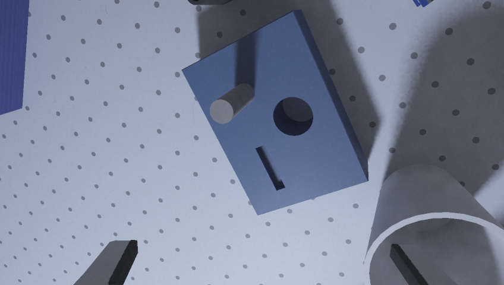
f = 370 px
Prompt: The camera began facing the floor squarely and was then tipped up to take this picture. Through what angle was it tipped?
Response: ~26 degrees.

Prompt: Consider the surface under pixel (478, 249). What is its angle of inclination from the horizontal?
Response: ~82 degrees.

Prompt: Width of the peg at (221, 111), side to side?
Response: ~13 millimetres.

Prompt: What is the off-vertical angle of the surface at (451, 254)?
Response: ~8 degrees.

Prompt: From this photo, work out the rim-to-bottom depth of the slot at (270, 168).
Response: ~5 millimetres.

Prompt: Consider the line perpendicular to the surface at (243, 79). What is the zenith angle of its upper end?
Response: ~0 degrees.

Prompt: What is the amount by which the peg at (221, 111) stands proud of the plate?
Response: ~43 millimetres.

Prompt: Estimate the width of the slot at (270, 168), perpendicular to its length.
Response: ~7 millimetres.

